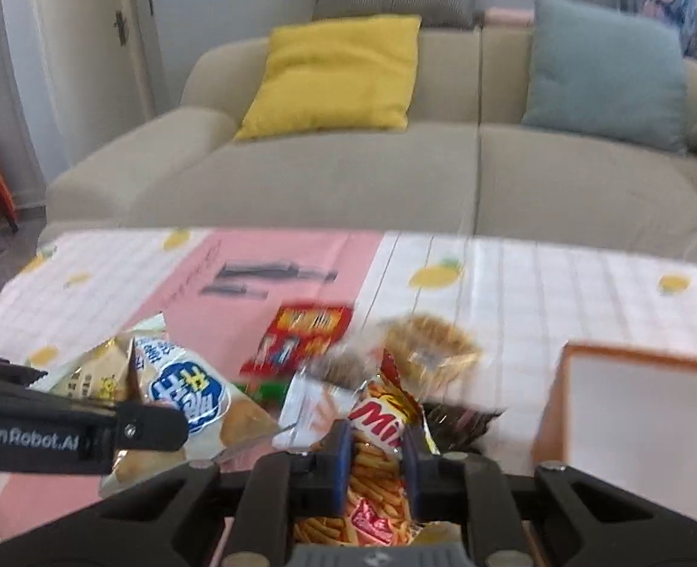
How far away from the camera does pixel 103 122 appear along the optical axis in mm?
2418

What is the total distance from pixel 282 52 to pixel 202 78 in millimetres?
369

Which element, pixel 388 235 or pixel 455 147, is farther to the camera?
pixel 455 147

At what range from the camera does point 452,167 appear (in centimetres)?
83.9

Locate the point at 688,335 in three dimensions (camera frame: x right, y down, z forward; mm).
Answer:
(391, 51, 409)

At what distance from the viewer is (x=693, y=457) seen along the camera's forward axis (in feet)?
0.915

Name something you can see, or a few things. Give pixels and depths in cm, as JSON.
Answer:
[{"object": "yellow pillow", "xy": [335, 75], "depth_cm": 106.0}, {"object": "blue pillow", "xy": [605, 72], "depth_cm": 90.3}]

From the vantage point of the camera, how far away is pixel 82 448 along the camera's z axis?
0.092m

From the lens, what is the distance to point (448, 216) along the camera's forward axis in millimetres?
698

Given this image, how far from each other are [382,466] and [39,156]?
107.35 inches

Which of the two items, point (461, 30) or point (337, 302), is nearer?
point (337, 302)

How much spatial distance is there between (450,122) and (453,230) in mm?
636

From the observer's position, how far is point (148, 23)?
2403 millimetres

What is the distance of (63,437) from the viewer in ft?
0.287

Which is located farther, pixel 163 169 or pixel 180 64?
pixel 180 64

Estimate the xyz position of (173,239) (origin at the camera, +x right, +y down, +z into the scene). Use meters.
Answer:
(-0.296, -0.080, 0.725)

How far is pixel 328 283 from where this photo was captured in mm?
561

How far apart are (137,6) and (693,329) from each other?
327.3cm
